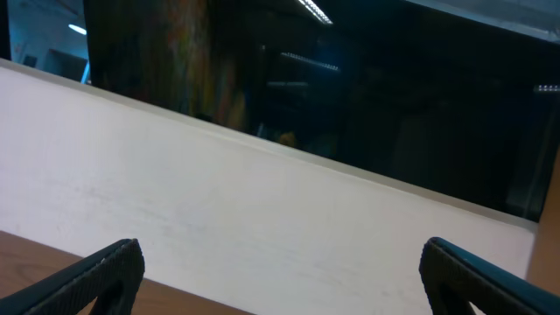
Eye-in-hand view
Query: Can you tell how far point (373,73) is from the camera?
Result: About 66.1 cm
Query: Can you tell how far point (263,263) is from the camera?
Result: About 63.2 cm
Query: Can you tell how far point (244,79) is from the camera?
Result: About 66.9 cm
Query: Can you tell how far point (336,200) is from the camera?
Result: About 62.9 cm
